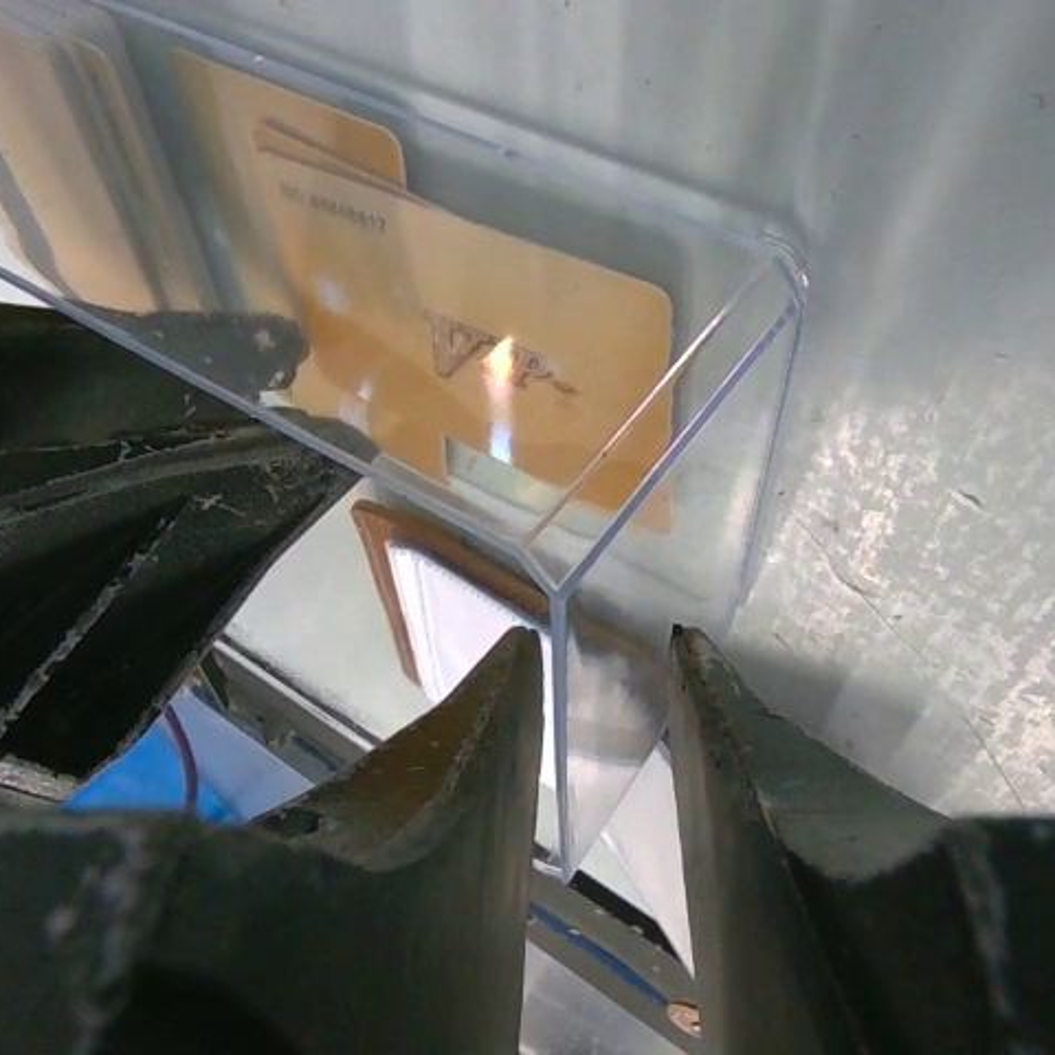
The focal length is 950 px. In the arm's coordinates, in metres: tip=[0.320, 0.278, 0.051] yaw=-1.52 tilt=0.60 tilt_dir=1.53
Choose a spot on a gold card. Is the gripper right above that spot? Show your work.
Gold card: at (486, 341)
Spot straight below the gripper: (722, 499)
Error right in the picture ≈ -0.047 m
Error up in the picture ≈ 0.018 m
Picture right, in the arm's axes = (cos(yaw), sin(yaw)) = (cos(-1.52), sin(-1.52)) = (0.051, -0.999)
Picture up, in the arm's axes = (-sin(yaw), cos(yaw)) = (0.999, 0.051)
Move = error right × picture right + error up × picture up = -0.047 × (0.051, -0.999) + 0.018 × (0.999, 0.051) = (0.016, 0.048) m
Target = tip + move = (0.320, 0.278) + (0.016, 0.048) = (0.336, 0.326) m
Length of the move = √(0.016² + 0.048²) = 0.051 m
Lined up (within 0.02 m)? 0.051 ≥ 0.02, so no
